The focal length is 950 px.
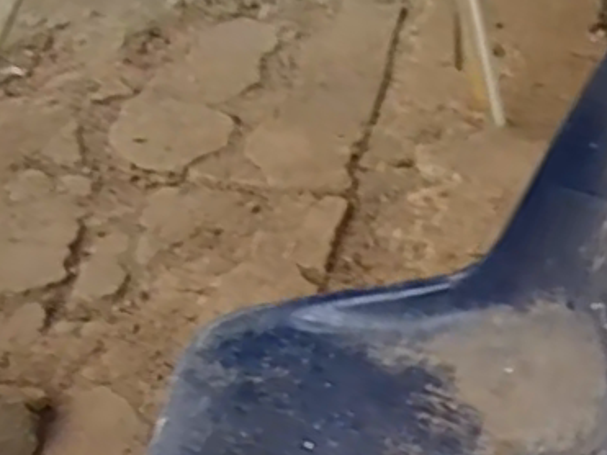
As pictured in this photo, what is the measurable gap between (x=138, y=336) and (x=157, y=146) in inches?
19.57

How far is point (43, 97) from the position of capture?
178.4 centimetres

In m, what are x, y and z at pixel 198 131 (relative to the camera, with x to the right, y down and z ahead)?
(-0.171, -0.154, 1.560)

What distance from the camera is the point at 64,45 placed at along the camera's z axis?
2.062 m

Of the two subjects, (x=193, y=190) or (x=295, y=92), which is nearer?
(x=193, y=190)

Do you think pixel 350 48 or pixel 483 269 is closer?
pixel 483 269

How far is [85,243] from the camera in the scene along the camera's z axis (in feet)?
4.265

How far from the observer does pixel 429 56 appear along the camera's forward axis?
69.55 inches

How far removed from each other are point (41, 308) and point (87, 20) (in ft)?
3.641

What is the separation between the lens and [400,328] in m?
0.942

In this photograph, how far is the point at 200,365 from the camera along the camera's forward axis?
3.157 ft

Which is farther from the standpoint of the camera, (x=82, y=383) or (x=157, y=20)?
(x=157, y=20)

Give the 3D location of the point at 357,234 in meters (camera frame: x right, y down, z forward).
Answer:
(0.070, 0.011, 1.277)

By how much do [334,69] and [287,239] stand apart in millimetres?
576

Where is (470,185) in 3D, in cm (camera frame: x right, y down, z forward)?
(22.6, -5.5, 134.4)

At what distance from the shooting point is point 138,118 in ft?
5.338

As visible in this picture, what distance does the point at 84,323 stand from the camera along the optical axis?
1157 mm

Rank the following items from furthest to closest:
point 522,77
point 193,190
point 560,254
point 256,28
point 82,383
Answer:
point 256,28 → point 522,77 → point 193,190 → point 82,383 → point 560,254

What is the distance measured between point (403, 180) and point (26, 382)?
0.629 m

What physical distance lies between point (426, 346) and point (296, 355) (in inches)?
5.07

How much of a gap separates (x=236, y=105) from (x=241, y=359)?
76.2cm

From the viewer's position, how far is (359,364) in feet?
3.085

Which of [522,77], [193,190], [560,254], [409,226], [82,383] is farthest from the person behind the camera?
[522,77]
